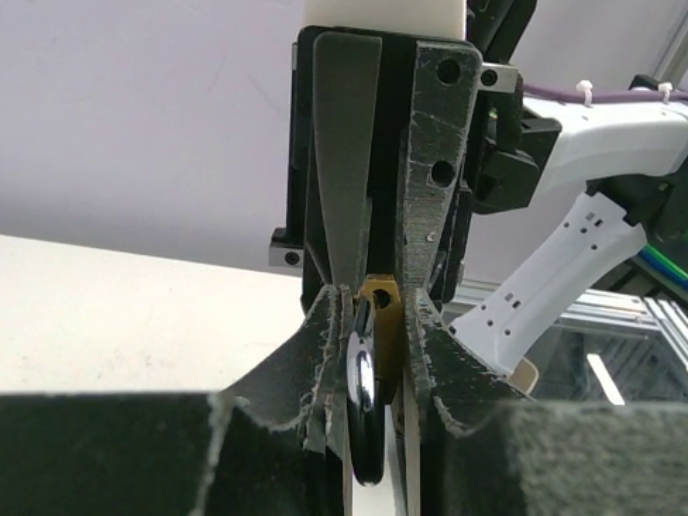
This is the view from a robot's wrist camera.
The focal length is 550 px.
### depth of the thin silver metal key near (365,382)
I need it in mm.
108 millimetres

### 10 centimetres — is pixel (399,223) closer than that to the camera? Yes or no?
no

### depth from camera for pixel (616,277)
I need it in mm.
1039 millimetres

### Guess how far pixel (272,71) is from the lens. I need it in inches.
25.7 inches

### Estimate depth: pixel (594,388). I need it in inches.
29.4 inches

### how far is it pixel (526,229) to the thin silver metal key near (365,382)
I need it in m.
0.765 metres

